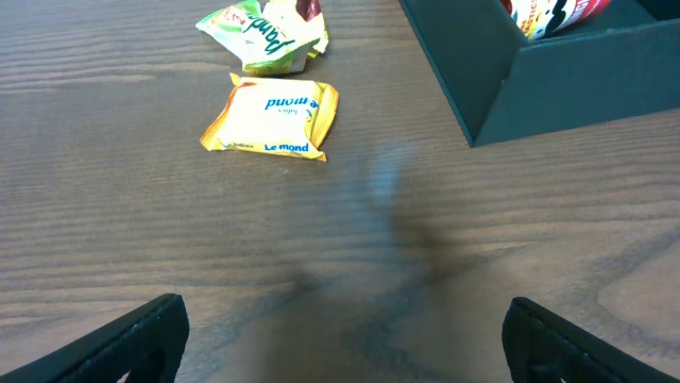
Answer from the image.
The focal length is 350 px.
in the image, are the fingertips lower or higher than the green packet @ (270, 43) The fingertips are lower in the image.
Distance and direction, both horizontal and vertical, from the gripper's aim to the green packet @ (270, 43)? Roughly 49mm to the left and 60mm up.
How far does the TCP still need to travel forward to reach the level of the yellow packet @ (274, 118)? Approx. 144mm.
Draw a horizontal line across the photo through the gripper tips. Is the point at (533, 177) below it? No.
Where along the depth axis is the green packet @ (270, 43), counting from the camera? 237mm.
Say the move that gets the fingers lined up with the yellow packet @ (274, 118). 42mm to the left and 18mm up in the tool frame.
